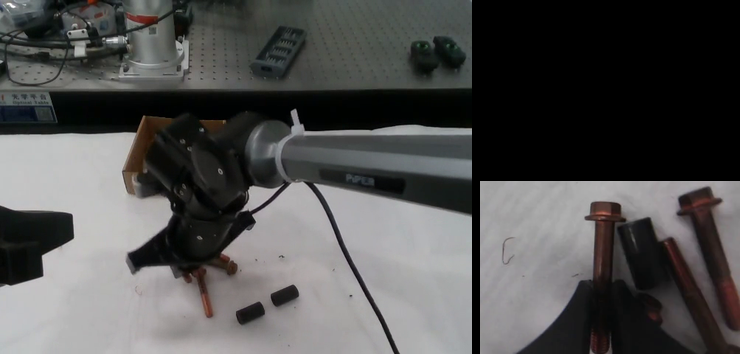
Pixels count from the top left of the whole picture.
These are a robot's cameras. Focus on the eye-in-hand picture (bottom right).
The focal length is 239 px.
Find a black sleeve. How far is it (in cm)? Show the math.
Location: (641, 254)
Opposite edges: (633, 220), (653, 287)
Size in the image = √((653 - 633)² + (287 - 220)²) = 70 px
Physical size ≈ 3.4 cm
Distance from the camera = focal length · physical size / size in the image = 239 · 3.4 / 70 = 11.6 cm
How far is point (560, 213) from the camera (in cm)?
13.4
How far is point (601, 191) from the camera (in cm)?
12.9
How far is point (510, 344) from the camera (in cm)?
14.8
